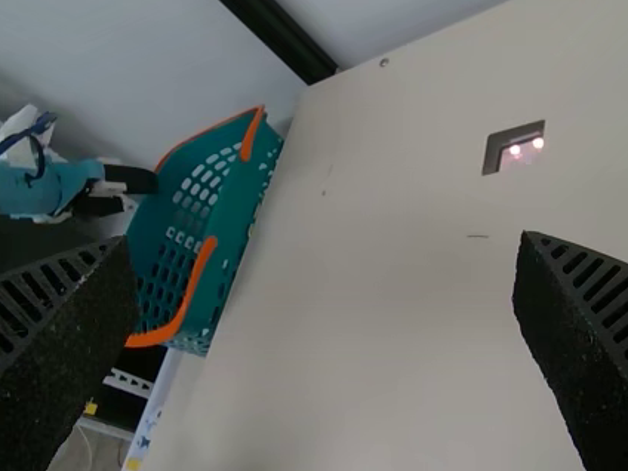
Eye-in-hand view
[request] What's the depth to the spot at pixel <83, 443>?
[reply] 90.9 in.
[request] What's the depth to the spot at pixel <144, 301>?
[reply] 36.9 in.
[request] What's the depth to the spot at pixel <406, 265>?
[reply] 22.6 in.
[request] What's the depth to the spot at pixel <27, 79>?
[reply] 48.3 in.
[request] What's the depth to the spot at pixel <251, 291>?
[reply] 29.3 in.
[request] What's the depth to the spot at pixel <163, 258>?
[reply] 38.2 in.
